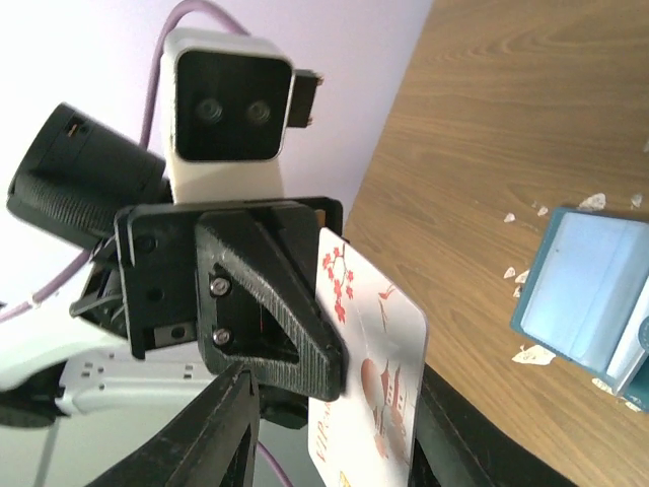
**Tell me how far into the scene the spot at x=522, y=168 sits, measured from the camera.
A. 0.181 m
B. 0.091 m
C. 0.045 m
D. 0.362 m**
D

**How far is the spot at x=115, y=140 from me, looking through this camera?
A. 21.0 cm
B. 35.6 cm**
A

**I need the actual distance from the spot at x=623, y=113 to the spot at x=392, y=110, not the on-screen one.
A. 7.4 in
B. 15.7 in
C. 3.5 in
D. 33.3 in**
B

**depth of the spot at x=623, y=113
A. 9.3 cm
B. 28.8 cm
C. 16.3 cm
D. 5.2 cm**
B

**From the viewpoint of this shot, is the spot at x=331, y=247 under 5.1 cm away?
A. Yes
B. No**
B

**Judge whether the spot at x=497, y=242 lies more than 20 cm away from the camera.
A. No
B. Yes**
B

